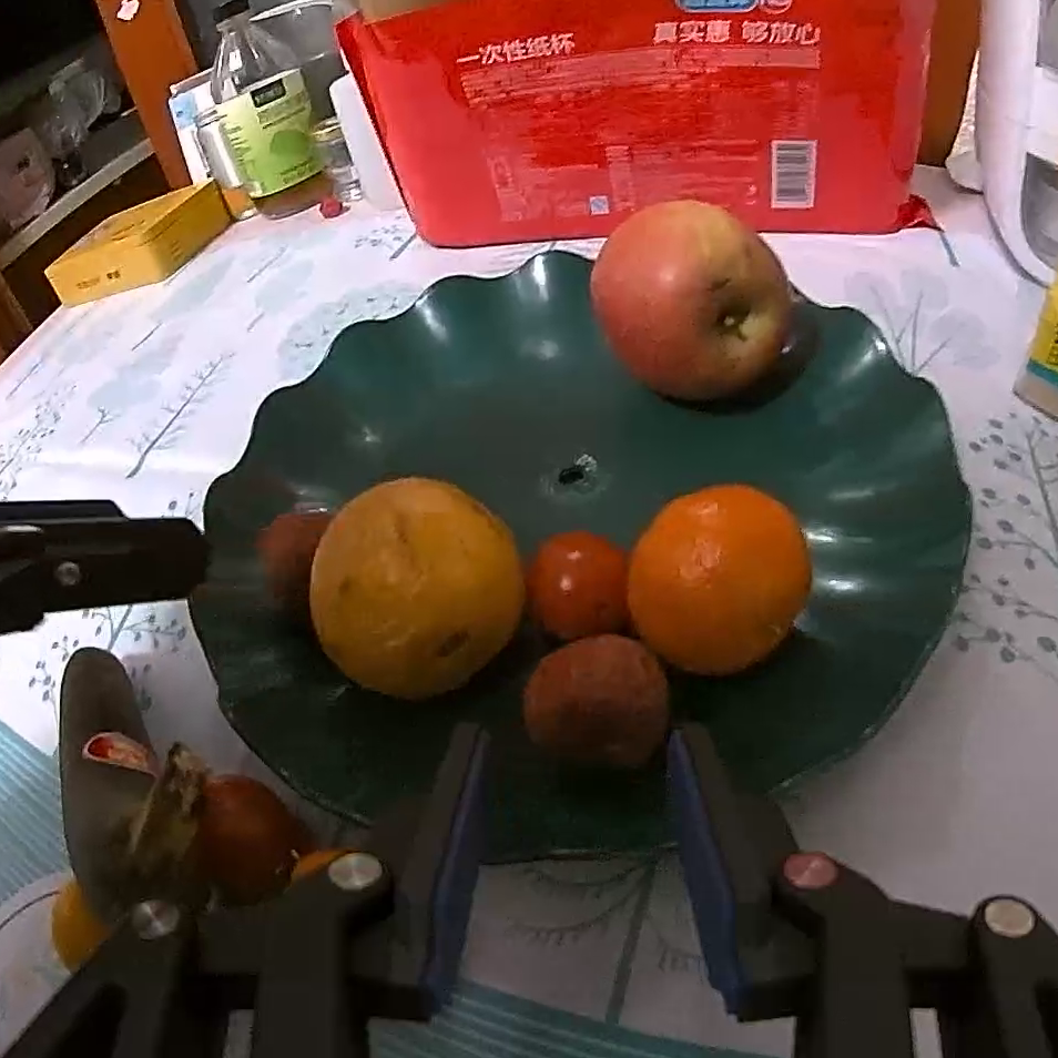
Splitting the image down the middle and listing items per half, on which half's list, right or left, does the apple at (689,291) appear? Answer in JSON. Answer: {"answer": "right"}
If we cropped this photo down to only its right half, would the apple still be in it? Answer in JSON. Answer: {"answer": "yes"}
